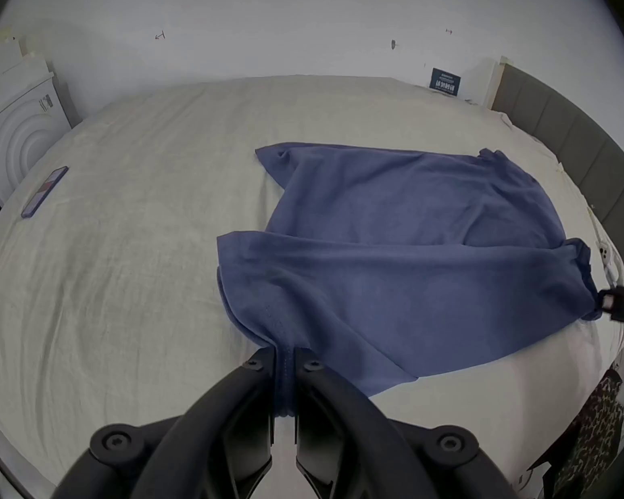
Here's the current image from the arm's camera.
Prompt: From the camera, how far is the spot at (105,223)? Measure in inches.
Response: ~8.7 in.

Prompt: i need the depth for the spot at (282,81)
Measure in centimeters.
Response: ~63.6 cm.

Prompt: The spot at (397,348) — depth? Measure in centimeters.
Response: ~16.8 cm.

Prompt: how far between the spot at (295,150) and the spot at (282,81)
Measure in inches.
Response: ~21.9 in.

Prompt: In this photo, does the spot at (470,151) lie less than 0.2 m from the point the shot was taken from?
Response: No.

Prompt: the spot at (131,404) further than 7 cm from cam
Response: Yes.

